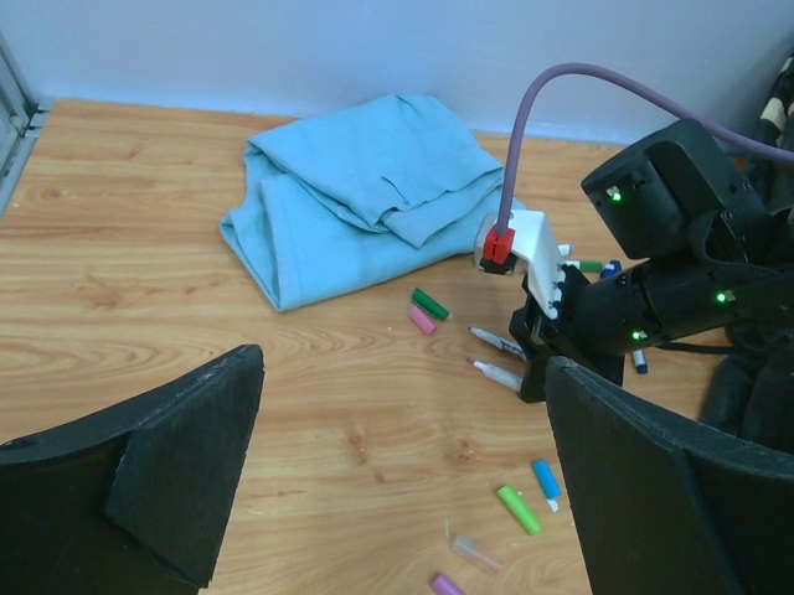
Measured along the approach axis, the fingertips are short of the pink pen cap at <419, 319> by 0.206 m.
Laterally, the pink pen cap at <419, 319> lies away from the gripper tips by 0.011 m right.
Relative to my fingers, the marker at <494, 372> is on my right.
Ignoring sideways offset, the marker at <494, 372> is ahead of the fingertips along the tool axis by 0.159 m.
